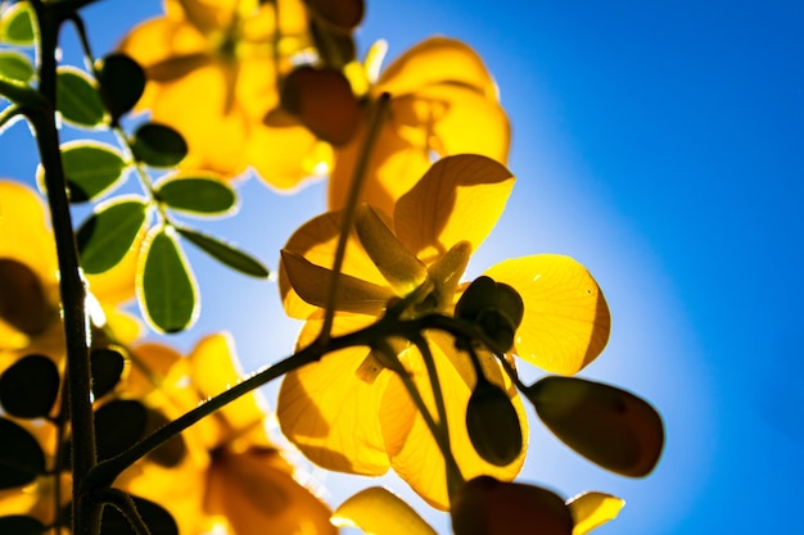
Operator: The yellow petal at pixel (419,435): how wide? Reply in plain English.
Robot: Edge to edge, the yellow petal at pixel (419,435) spans 15 mm.
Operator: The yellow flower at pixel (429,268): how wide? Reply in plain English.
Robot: Edge to edge, the yellow flower at pixel (429,268) spans 36 mm.
